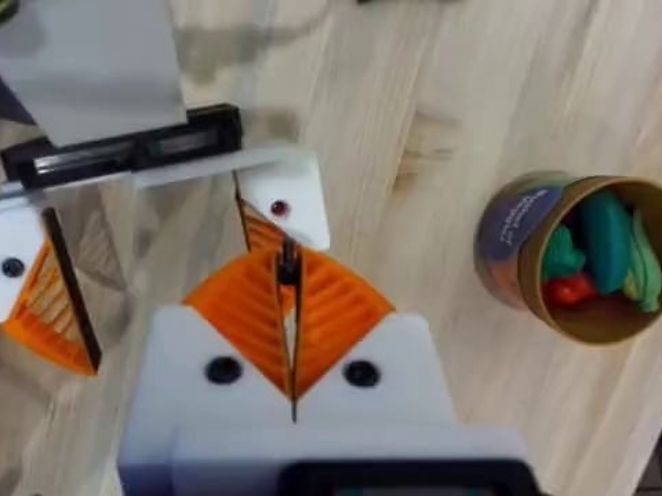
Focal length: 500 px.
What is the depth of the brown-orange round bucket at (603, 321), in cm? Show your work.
Physical span ~ 13.7 cm
Edges: (580, 340), (586, 178)
Apparent span = sqrt((586 - 580)**2 + (340 - 178)**2) = 162 px
Depth = focal length * physical span / apparent span = 500 * 13.7 / 162 = 42.3 cm
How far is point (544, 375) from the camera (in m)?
0.529
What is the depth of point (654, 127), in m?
0.487
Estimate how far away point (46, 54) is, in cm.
15.5
